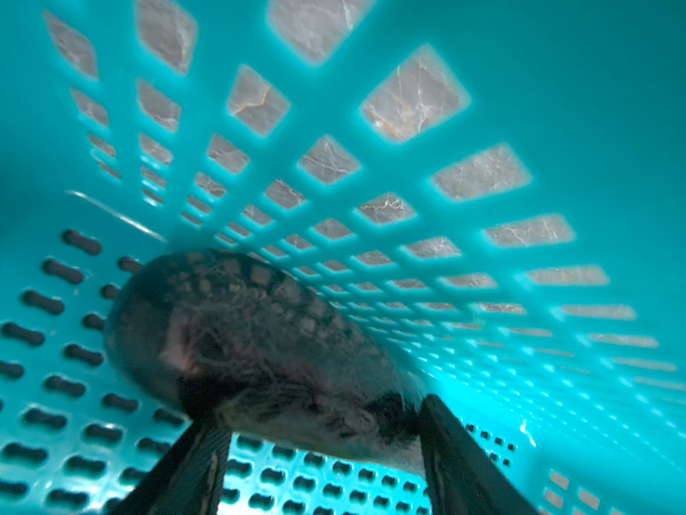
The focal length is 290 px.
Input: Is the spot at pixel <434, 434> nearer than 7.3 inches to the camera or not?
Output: Yes
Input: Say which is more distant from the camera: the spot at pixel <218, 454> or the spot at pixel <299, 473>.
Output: It would be the spot at pixel <299, 473>.
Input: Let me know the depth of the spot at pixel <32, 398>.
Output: 3.1 inches.
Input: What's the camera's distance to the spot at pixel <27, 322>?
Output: It's 3.0 inches away.
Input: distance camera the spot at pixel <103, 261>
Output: 3.4 inches from the camera.
